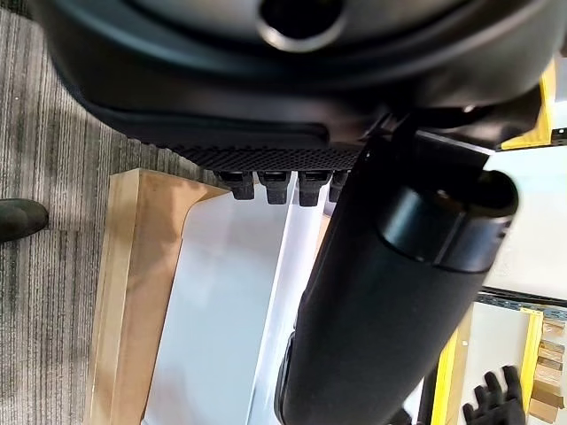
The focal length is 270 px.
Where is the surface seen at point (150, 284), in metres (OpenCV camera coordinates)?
(-0.231, 0.098, 0.427)

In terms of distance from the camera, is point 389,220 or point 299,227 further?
point 299,227

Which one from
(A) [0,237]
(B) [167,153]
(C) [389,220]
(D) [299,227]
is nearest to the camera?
(C) [389,220]

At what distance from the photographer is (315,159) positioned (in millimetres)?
91

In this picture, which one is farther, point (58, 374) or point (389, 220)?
point (58, 374)

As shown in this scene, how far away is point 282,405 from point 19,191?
58.1 centimetres

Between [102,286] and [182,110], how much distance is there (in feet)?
1.815

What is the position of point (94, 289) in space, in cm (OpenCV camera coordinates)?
(-38.8, 12.9, 51.7)

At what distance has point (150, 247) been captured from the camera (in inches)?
16.64

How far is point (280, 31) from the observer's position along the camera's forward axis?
4.0 cm

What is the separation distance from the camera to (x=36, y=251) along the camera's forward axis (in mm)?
457

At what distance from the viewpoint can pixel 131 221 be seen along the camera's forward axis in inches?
16.47

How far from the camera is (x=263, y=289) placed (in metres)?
0.236

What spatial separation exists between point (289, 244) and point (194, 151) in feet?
0.495

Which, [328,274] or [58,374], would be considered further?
[58,374]

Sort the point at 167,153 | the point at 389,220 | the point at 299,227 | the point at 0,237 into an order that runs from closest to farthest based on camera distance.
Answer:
the point at 389,220 < the point at 299,227 < the point at 0,237 < the point at 167,153

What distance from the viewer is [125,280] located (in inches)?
16.26

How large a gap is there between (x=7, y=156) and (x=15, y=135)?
0.115ft

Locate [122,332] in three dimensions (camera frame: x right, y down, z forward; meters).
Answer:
(-0.265, 0.168, 0.411)

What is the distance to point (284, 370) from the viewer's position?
8.1cm

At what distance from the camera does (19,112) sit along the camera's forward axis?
0.425 meters

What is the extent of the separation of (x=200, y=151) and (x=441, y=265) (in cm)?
7.6

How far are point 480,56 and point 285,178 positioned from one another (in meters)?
0.113
